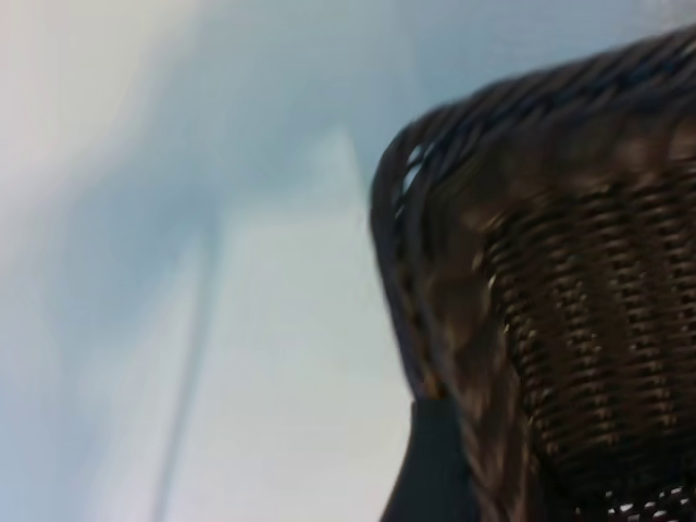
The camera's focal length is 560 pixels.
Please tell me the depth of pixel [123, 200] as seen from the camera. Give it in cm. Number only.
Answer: 28.9
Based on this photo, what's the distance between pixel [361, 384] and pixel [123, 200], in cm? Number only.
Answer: 15.3
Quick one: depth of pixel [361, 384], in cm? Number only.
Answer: 28.1
